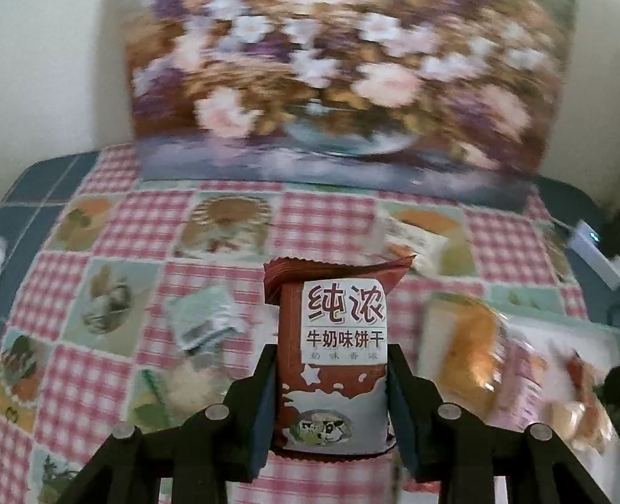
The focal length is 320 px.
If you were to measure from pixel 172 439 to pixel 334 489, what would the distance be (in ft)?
0.666

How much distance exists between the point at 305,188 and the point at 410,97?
0.181 metres

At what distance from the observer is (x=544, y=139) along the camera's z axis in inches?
12.89

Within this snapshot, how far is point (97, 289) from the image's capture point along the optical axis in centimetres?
31.8

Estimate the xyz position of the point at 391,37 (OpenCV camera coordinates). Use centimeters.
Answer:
(8.8, -24.8, 29.3)

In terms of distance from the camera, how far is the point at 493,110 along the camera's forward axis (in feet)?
1.058

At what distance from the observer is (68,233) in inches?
14.77

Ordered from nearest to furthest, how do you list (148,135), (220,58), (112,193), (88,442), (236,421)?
(236,421)
(88,442)
(220,58)
(148,135)
(112,193)

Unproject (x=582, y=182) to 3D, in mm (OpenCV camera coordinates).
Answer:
(548, -153, 450)

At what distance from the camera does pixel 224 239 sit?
1.187 ft

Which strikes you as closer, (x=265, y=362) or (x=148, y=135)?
(x=265, y=362)

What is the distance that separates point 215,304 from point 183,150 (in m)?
0.247

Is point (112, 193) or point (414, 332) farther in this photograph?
point (112, 193)

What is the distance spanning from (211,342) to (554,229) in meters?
0.502

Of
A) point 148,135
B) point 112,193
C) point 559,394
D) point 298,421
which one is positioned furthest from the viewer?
point 112,193

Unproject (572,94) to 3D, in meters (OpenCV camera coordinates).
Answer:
(0.433, -0.278, 0.341)

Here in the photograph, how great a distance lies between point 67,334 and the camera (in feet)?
0.916

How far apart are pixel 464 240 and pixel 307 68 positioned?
11.27 inches

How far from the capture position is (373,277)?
0.114 metres

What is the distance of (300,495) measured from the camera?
199 millimetres

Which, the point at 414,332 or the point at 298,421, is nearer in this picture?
the point at 298,421

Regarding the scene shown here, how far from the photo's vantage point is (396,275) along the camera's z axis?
11.7 centimetres

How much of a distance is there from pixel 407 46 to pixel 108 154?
53.3cm
